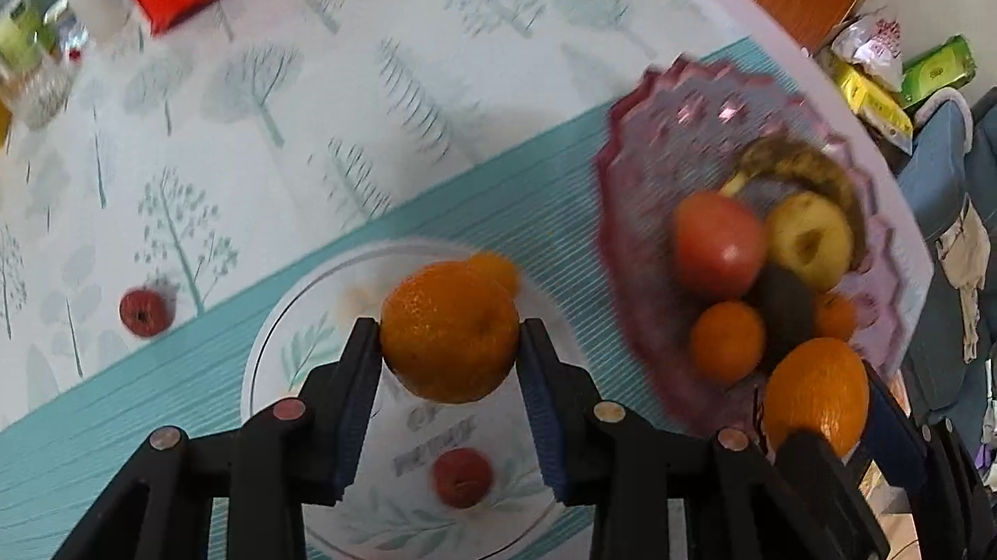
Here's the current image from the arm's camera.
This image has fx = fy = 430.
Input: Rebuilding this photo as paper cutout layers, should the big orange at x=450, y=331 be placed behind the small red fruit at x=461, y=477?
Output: no
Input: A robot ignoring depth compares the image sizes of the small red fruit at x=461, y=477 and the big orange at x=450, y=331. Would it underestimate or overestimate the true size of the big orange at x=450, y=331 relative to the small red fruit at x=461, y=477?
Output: overestimate
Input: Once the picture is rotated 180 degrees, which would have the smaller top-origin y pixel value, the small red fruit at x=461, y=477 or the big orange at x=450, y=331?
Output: the small red fruit
